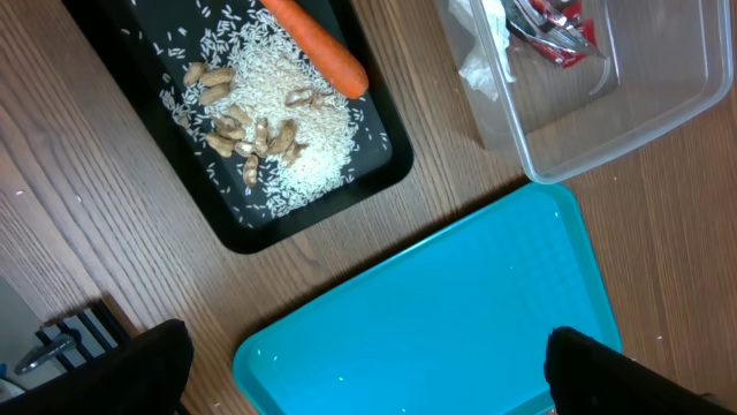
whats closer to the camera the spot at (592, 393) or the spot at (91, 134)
the spot at (592, 393)
